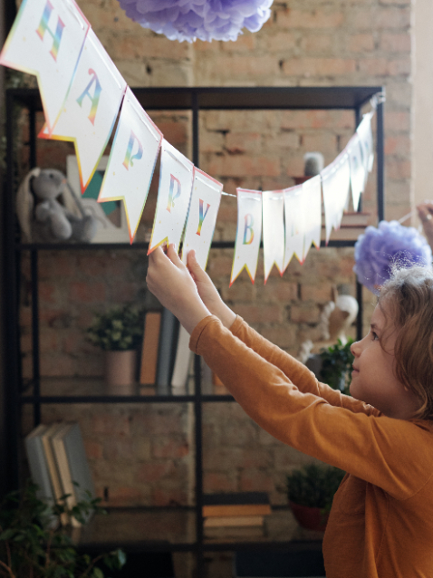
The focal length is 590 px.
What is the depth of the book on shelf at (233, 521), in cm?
191.5
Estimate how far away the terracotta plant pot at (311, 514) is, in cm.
188.8
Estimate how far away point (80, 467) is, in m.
2.016
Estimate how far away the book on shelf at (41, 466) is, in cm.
186.6
